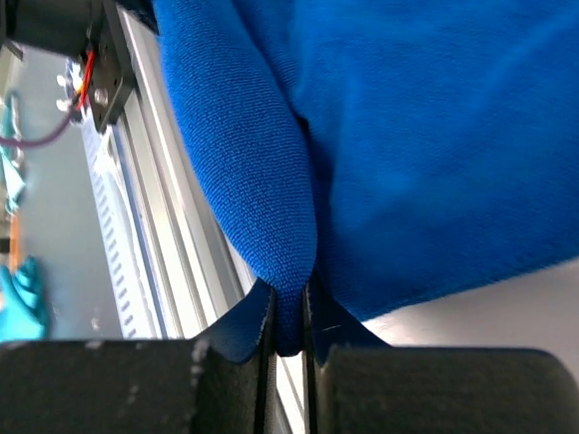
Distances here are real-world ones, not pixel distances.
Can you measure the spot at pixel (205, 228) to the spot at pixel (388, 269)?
14.3 centimeters

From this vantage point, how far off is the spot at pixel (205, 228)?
24.9 centimeters

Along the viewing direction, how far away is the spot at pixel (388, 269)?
13.7 centimeters

